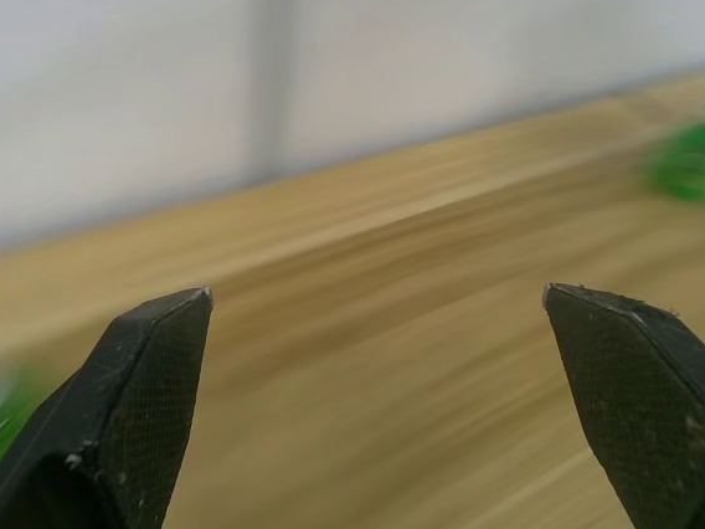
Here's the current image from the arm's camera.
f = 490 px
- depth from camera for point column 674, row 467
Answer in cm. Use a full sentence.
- Measured from the camera, point column 674, row 467 is 6.4 centimetres away.
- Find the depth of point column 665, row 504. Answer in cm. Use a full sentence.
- In this image, the depth of point column 665, row 504 is roughly 6.6 centimetres.
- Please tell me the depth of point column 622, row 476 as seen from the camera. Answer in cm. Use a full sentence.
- The depth of point column 622, row 476 is 7.6 centimetres.
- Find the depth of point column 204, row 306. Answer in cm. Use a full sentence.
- Point column 204, row 306 is at a depth of 10.0 centimetres.
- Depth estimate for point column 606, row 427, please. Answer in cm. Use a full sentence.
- Point column 606, row 427 appears at a camera distance of 8.1 centimetres.
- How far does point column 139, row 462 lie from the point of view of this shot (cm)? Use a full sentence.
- Point column 139, row 462 appears at a camera distance of 6.5 centimetres.
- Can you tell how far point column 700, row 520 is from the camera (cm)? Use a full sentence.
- From the viewpoint of this photo, point column 700, row 520 is 6.3 centimetres away.
